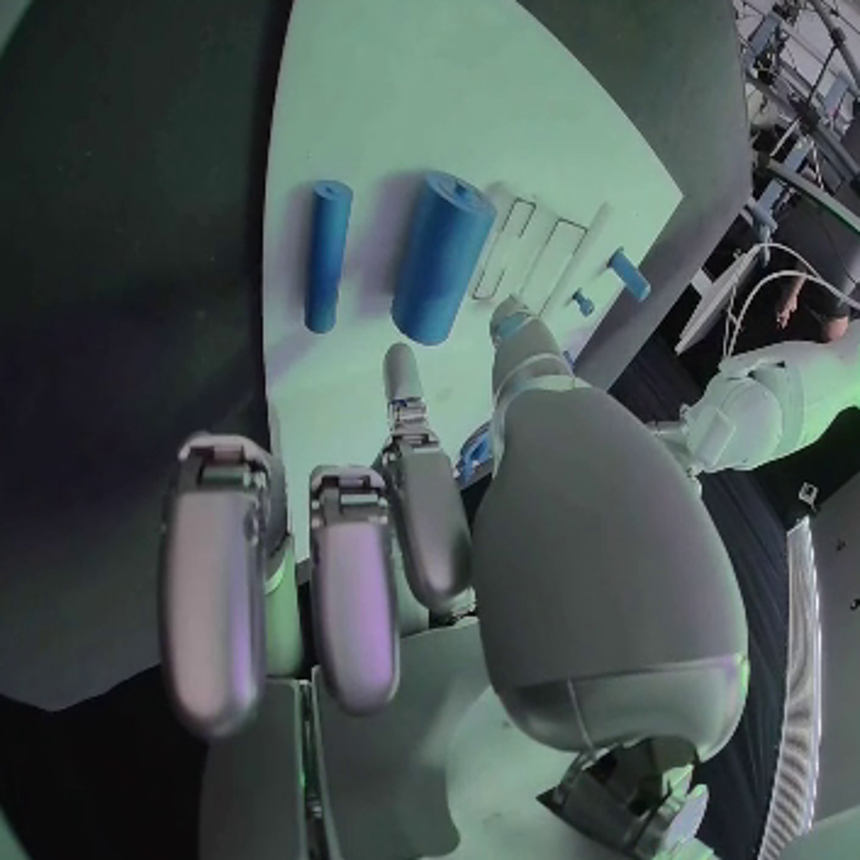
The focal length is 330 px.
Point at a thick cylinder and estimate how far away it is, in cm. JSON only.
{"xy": [451, 220], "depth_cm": 11.6}
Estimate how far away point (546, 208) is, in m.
0.164
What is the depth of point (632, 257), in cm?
30.7
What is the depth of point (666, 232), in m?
0.334
